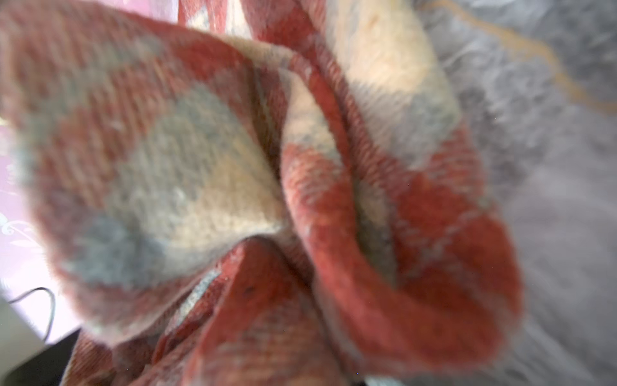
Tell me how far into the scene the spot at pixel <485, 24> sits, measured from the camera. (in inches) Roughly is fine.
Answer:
2 inches
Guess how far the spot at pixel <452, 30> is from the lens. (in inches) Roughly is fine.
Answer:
2 inches
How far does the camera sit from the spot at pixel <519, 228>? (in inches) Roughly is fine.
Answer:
2 inches
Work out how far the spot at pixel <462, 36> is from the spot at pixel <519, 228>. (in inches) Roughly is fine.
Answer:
2 inches
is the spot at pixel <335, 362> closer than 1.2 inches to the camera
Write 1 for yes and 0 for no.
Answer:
0
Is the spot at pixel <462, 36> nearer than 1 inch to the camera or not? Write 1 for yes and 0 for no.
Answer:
0
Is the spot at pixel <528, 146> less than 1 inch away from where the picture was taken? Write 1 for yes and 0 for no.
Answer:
0
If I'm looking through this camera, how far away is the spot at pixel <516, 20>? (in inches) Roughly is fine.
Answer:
2 inches
